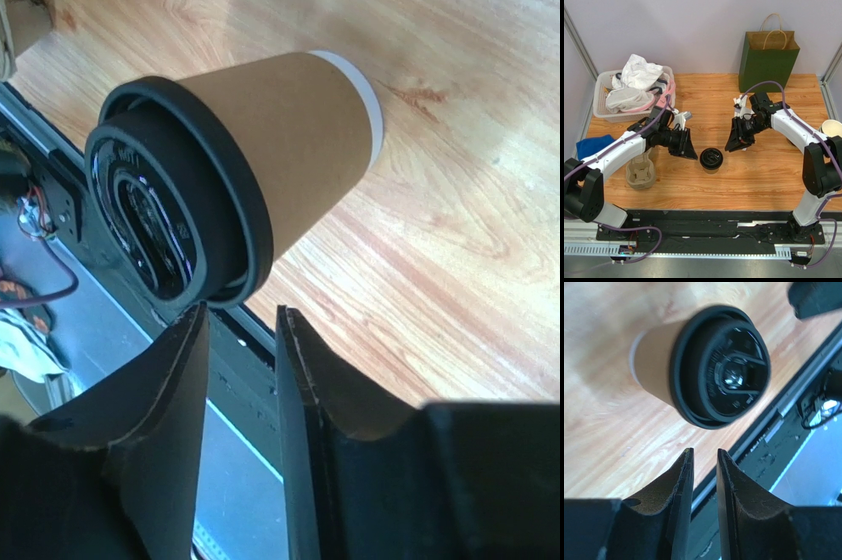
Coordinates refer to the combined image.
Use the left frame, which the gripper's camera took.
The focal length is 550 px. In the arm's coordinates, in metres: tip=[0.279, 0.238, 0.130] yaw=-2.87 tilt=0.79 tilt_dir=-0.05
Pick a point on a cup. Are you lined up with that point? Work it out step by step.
Cup: at (279, 128)
Going straight down, the gripper lands at: (447, 163)
Error right in the picture ~ -0.033 m
Error up in the picture ~ 0.026 m
Picture right, in the arm's axes = (cos(yaw), sin(yaw)) = (cos(-2.87), sin(-2.87)) = (-0.963, -0.268)
Picture up, in the arm's axes = (-sin(yaw), cos(yaw)) = (0.268, -0.963)
Move = error right * picture right + error up * picture up = -0.033 * (-0.963, -0.268) + 0.026 * (0.268, -0.963) = (0.039, -0.016) m
New position = tip + move = (0.279, 0.238) + (0.039, -0.016) = (0.318, 0.222) m
Distance to move = sqrt(0.039**2 + (-0.016)**2) = 0.042 m
Lined up (within 0.02 m)? 0.042 >= 0.02, so no
